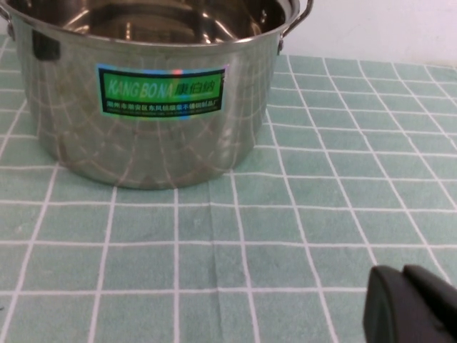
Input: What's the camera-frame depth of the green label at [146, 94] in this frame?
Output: Roughly 29.0 cm.
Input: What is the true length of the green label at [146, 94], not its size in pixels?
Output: Maybe 8.4 cm.
